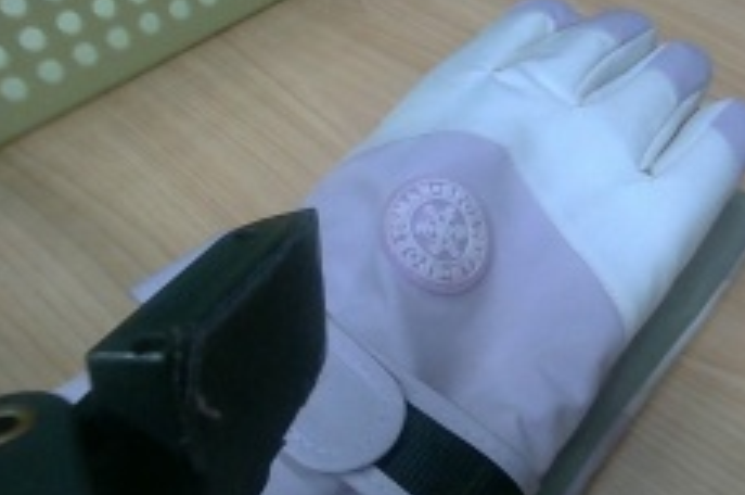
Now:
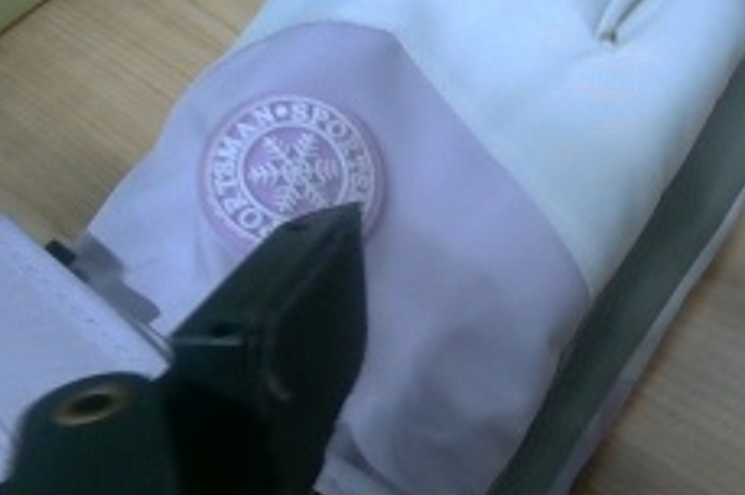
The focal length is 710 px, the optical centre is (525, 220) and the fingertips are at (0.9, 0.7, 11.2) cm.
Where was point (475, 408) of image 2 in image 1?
[552, 399]
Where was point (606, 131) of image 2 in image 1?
[642, 233]
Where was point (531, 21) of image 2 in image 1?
[596, 153]
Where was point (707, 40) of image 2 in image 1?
[709, 184]
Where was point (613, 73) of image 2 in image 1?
[648, 196]
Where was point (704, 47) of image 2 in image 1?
[707, 188]
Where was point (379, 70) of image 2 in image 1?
[494, 170]
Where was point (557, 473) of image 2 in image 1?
[577, 475]
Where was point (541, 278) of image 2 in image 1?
[596, 322]
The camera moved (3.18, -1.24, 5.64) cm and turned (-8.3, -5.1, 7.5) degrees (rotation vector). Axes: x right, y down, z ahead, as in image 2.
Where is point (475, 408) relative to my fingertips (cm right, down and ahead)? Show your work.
Match in image 1: (552, 399)
Lens distortion: small
With the camera's turn undone = (552, 399) rotated by (8.3, 5.1, -7.5) degrees = (630, 285)
Shift in x = 630 − 475 = 155 px
Pixels from centre = 630 − 525 = 105 px
Depth = (focal length × move right − pixels from centre × move ahead) ÷ shift = (710 × 3.18 − 105 × 5.64) ÷ 155 = (2257.8 − 592.2) ÷ 155 = 1665.6 ÷ 155 = 10.7 cm
Right of the camera = (x − centre x) × depth ÷ focal length = (475 − 525) × 10.7 ÷ 710 = -0.8 cm
Down from the camera = (y − centre y) × depth ÷ focal length = (408 − 220) × 10.7 ÷ 710 = 2.8 cm
From the fingertips = (right, down, depth) − fingertips = (-0.8, 2.8, 10.7) − (0.9, 0.7, 11.2) = (-1.7, 2.1, -0.5) cm
Between the fingers? no
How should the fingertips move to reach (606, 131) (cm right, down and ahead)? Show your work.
Match in image 1: (642, 233)
Lens distortion: small
With the camera's turn undone = (642, 233) rotated by (8.3, 5.1, -7.5) degrees = (703, 109)
Shift in x = 703 − 606 = 97 px
Pixels from centre = 703 − 525 = 178 px
Depth = (focal length × move right − pixels from centre × move ahead) ÷ shift = (710 × 3.18 − 178 × 5.64) ÷ 97 = (2257.8 − 1003.92) ÷ 97 = 1253.88 ÷ 97 = 12.9 cm
Right of the camera = (x − centre x) × depth ÷ focal length = (606 − 525) × 12.9 ÷ 710 = 1.5 cm
Down from the camera = (y − centre y) × depth ÷ focal length = (131 − 220) × 12.9 ÷ 710 = -1.6 cm
From the fingertips = (right, down, depth) − fingertips = (1.5, -1.6, 12.9) − (0.9, 0.7, 11.2) = (0.6, -2.3, 1.7) cm
Between the fingers? no
